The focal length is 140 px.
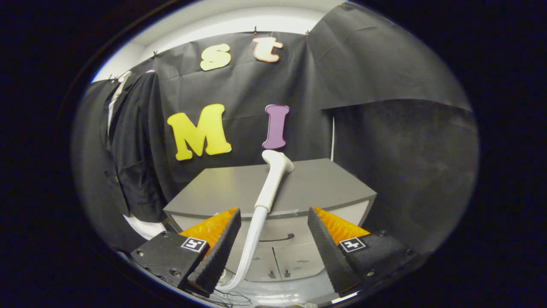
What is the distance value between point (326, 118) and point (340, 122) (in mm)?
95

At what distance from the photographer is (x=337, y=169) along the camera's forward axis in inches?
15.46

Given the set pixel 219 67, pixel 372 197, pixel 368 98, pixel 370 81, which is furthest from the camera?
pixel 219 67

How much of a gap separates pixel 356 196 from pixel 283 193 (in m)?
0.157

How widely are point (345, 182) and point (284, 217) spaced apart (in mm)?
180

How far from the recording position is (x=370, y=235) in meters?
0.066

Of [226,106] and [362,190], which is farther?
[226,106]

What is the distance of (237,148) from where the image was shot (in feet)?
2.481

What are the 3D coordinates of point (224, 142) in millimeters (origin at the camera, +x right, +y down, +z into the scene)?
(-293, -81, 729)

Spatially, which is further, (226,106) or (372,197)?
(226,106)

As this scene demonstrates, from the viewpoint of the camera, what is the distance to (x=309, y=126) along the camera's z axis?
0.765 meters

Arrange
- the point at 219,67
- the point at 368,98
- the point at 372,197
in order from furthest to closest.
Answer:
the point at 219,67 > the point at 368,98 > the point at 372,197

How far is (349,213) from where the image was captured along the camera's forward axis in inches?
9.66

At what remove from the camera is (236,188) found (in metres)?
0.318

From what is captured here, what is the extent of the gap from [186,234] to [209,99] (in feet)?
2.573

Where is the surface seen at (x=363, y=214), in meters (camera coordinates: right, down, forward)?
(0.210, 0.167, 0.258)

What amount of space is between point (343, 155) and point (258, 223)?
2.181 feet

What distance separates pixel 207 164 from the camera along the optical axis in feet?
2.409

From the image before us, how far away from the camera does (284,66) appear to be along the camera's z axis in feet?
2.147

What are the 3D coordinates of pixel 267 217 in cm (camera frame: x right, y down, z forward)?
(-1.7, 12.4, 22.1)

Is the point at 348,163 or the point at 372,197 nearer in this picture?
the point at 372,197

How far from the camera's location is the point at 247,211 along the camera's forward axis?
8.94 inches

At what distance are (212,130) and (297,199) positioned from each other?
644 mm
